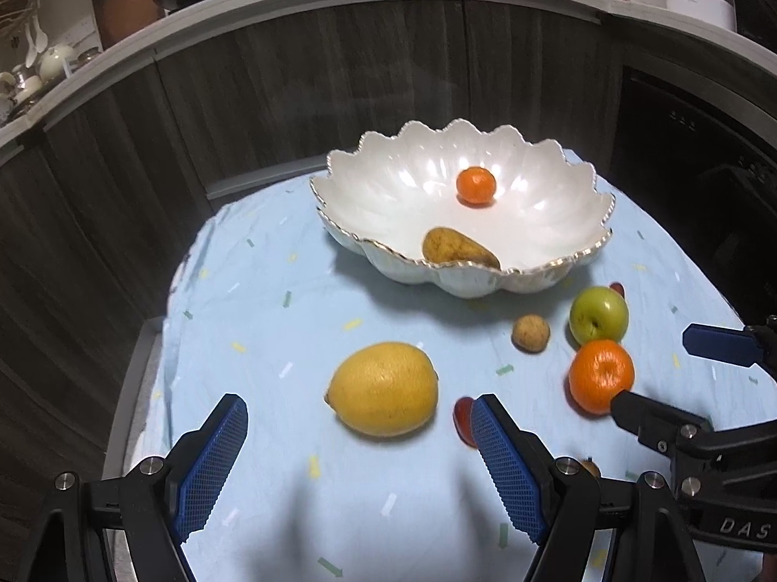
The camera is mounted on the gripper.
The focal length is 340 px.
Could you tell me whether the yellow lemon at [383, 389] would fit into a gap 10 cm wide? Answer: yes
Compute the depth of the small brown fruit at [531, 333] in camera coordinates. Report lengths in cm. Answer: About 20.9 cm.
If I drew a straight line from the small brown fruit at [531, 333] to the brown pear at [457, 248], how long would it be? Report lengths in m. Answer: It comes to 0.079 m.
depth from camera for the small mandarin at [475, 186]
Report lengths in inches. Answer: The depth is 12.5 in.
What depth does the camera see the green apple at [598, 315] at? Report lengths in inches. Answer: Its depth is about 7.3 in.
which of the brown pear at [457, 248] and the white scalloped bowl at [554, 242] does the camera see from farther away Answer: That's the white scalloped bowl.
